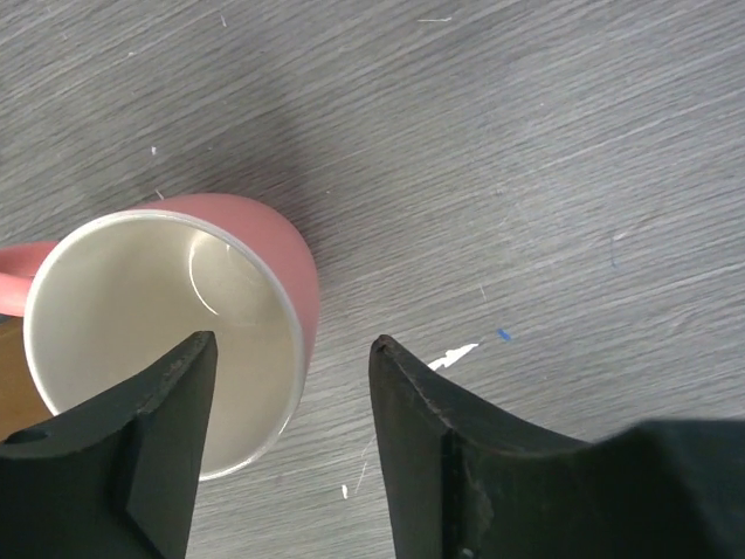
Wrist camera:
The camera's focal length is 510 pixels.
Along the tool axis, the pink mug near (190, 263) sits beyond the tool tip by 71 millimeters.
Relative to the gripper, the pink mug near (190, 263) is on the left.
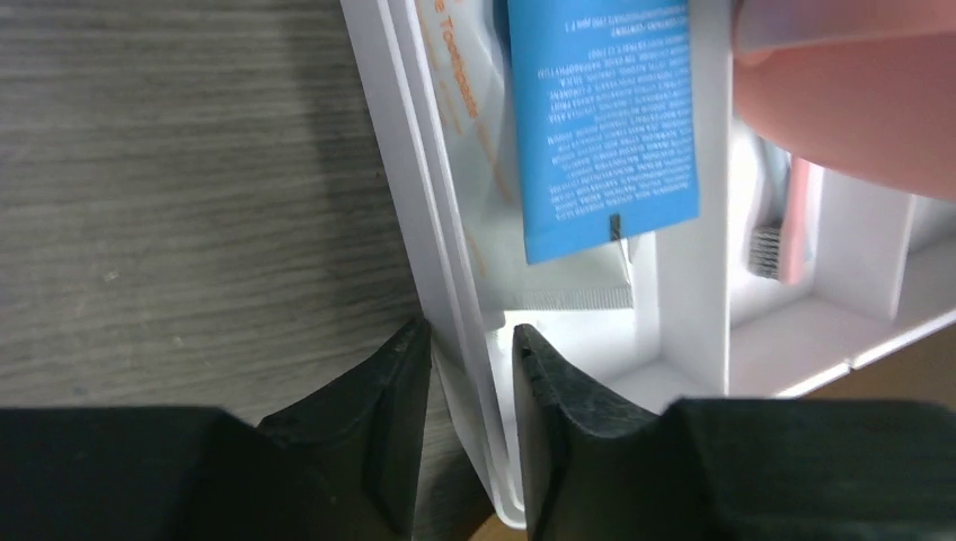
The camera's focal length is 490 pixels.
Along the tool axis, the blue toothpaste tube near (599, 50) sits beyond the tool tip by 7 millimeters.
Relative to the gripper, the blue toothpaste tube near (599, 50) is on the right.
